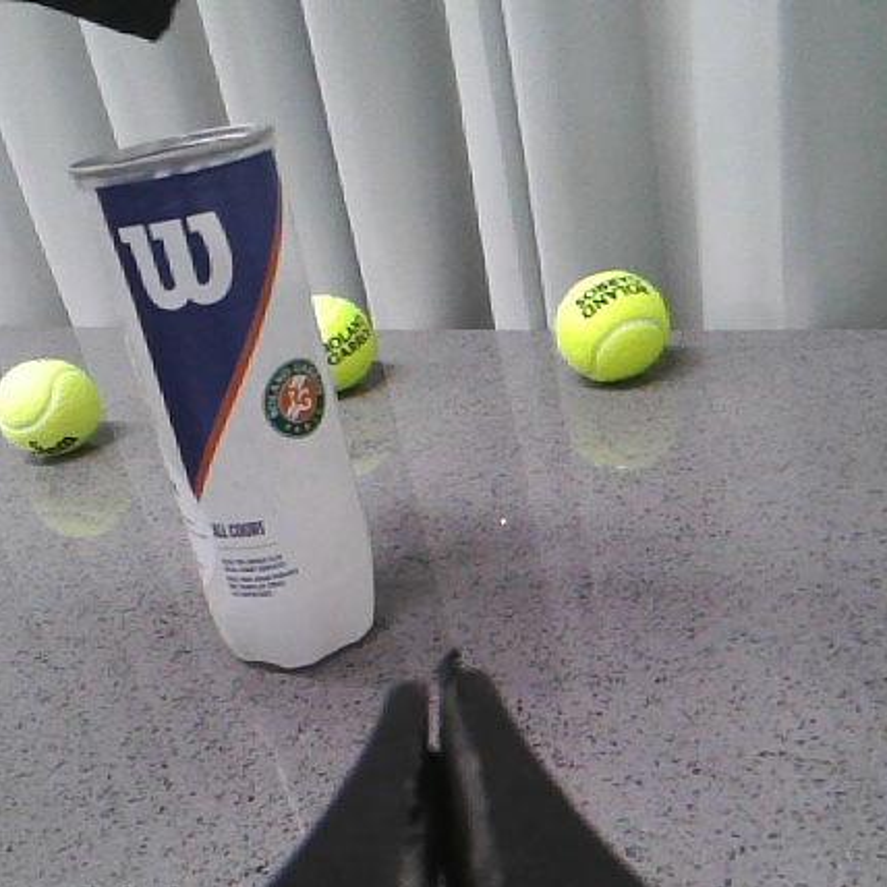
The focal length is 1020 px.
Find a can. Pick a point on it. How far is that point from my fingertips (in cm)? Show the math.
Where the fingertips would meet: at (448, 753), depth ≈ 11.7 cm
Can: at (218, 320), depth ≈ 34.3 cm
Forward = object depth - fingertip depth = 34.3 - 11.7 = 22.6 cm
Right of the fingertips ≈ -7.1 cm
Down from the fingertips ≈ -8.3 cm
Distance = √(forward² + right² + down²) = √(22.6² + (-7.1)² + (-8.3)²) = 25.1 cm
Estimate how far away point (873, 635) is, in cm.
38.0
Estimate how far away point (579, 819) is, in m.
0.08
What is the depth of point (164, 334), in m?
0.34
